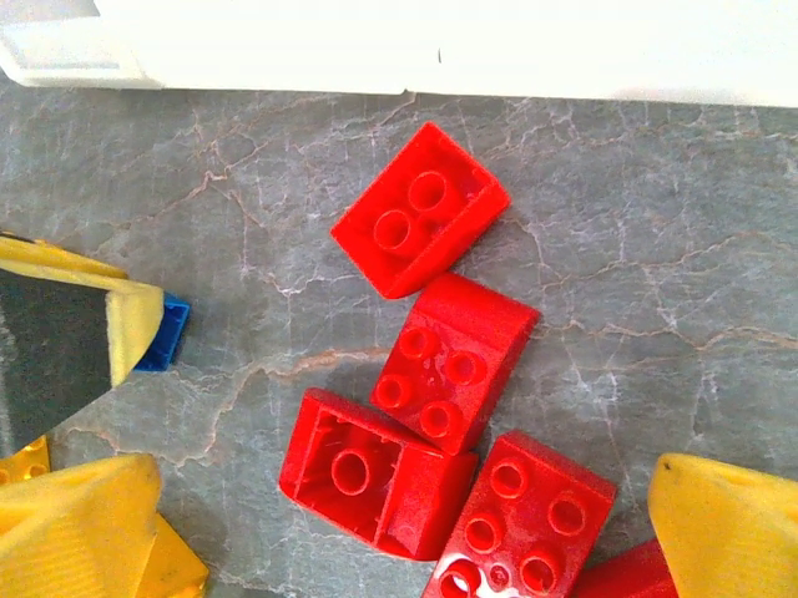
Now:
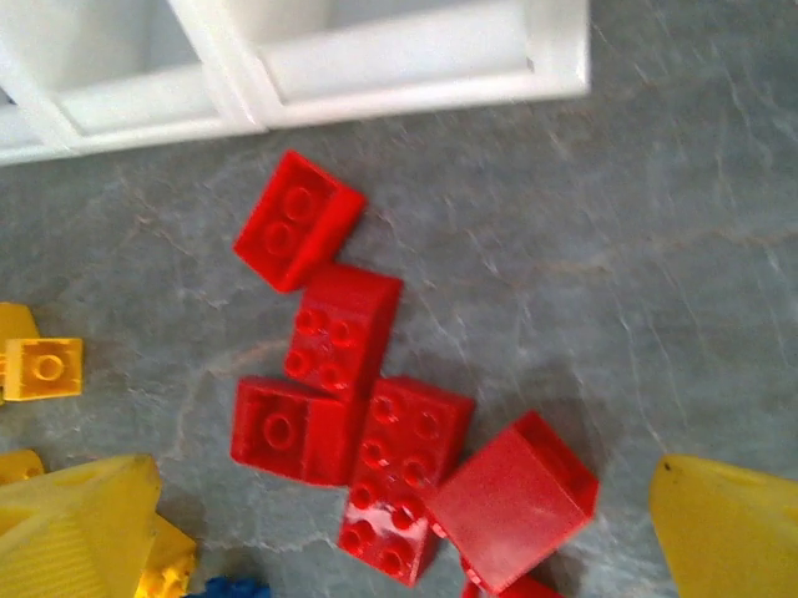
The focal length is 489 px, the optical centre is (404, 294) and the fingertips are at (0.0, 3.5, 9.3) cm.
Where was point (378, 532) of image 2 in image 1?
out of view
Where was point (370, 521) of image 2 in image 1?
out of view
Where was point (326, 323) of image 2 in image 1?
[439, 348]
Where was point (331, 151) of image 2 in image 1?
[468, 135]
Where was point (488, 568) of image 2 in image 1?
out of view
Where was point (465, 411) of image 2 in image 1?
[610, 502]
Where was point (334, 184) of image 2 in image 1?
[485, 176]
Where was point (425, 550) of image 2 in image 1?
out of view
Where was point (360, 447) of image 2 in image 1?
[462, 520]
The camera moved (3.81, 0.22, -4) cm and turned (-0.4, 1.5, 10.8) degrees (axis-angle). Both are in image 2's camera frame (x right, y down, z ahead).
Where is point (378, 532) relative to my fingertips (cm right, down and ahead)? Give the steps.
Same point in image 1: out of view, so can't triangulate
Depth ≈ 16.6 cm
Right of the camera = (x - centre x) · depth / focal length = (378 - 404) · 16.6 / 489 = -0.9 cm
Down from the camera = (y - centre y) · depth / focal length = (532 - 294) · 16.6 / 489 = 8.1 cm
Offset = (right, down, depth) - fingertips = (-0.9, 8.1, 16.6) - (0.0, 3.5, 9.3) = (-0.9, 4.6, 7.3) cm
Would the fingertips close on that exact spot? no
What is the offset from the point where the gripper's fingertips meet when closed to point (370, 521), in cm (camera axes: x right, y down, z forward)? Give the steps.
Same point in image 1: out of view, so can't triangulate
Depth ≈ 16.7 cm
Right of the camera = (x - centre x) · depth / focal length = (370 - 404) · 16.7 / 489 = -1.2 cm
Down from the camera = (y - centre y) · depth / focal length = (521 - 294) · 16.7 / 489 = 7.8 cm
Offset = (right, down, depth) - fingertips = (-1.2, 7.8, 16.7) - (0.0, 3.5, 9.3) = (-1.2, 4.3, 7.4) cm
Would the fingertips close on that exact spot? no
